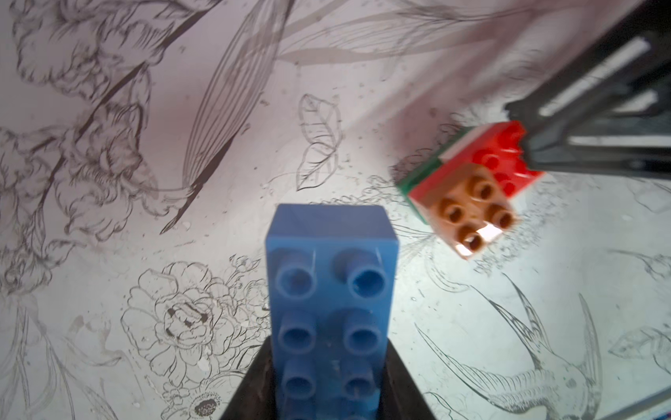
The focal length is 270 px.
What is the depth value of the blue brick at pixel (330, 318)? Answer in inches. It's about 2.6 in away.
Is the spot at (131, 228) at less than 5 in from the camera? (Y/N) N
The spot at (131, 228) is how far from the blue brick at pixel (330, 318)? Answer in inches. My estimate is 8.7 in.
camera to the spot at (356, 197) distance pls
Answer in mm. Approximately 205 mm.
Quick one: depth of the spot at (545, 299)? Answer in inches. 8.6 in.
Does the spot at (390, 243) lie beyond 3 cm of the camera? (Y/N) Y
